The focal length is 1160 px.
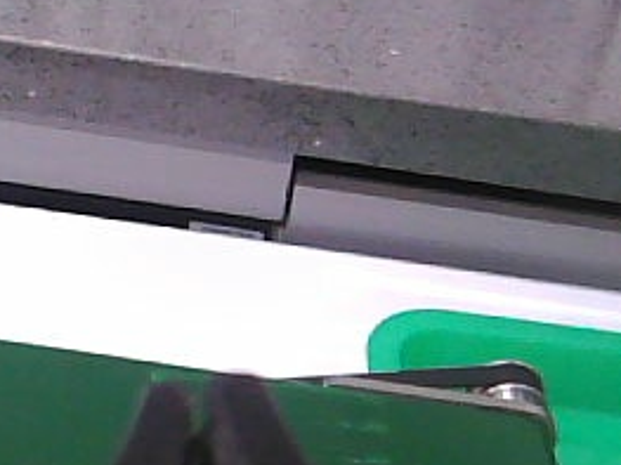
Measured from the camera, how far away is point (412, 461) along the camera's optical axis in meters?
0.382

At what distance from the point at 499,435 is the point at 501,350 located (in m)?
0.117

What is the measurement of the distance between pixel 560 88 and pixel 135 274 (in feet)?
0.740

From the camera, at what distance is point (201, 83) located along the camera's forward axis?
0.538 m

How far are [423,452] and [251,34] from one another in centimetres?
26.2

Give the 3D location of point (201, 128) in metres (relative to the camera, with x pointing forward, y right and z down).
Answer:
(0.552, -0.052, -0.050)

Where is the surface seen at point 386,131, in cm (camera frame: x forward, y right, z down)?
(55.2, 3.5, -4.8)

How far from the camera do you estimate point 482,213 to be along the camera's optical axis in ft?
1.944

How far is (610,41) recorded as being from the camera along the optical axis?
25.20 inches

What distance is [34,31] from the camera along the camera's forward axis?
538 mm

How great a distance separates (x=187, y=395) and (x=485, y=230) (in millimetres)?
499

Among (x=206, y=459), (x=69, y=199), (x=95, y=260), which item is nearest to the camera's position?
(x=206, y=459)

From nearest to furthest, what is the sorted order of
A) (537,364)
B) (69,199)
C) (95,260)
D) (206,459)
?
(206,459)
(537,364)
(95,260)
(69,199)

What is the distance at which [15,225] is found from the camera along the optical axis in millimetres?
565

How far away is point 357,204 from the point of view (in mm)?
590

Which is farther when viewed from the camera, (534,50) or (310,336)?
(534,50)

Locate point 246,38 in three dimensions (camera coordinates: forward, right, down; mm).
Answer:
(572, -31, -96)

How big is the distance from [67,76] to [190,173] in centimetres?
8.3

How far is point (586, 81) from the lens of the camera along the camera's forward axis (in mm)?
592

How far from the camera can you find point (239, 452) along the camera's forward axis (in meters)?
0.096

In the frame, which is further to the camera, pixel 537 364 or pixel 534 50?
pixel 534 50

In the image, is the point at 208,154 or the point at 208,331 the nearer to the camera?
the point at 208,331

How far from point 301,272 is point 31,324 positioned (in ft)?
0.454
